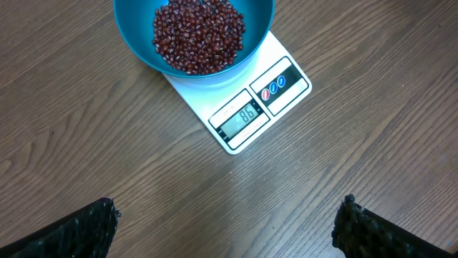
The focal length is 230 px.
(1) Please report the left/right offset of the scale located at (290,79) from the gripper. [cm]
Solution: It comes to 8.3 cm to the right.
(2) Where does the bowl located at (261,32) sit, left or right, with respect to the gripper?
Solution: My answer: right.
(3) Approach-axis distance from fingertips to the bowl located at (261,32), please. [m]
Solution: 0.209 m in the pointing direction.
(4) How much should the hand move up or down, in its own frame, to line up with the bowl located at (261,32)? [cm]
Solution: It's 5.5 cm up.
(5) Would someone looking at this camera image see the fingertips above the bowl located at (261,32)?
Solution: No.
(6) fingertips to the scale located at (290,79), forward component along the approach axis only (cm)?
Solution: 24.9 cm along the approach axis.
